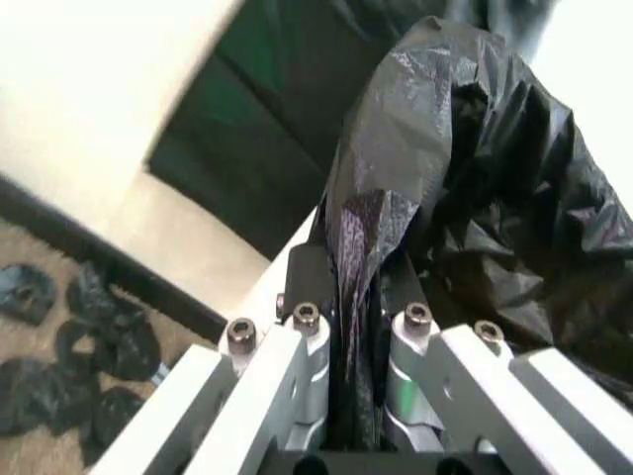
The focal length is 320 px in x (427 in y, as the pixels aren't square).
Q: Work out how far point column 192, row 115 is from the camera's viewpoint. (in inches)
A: 11.7in.
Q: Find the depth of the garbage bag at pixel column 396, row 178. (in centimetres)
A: 10.2cm.
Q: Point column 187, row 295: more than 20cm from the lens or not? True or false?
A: True.
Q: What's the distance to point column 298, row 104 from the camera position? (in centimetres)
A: 30.1cm.
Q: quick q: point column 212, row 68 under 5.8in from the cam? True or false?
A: False.
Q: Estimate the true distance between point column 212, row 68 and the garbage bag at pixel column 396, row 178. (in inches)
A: 9.1in.
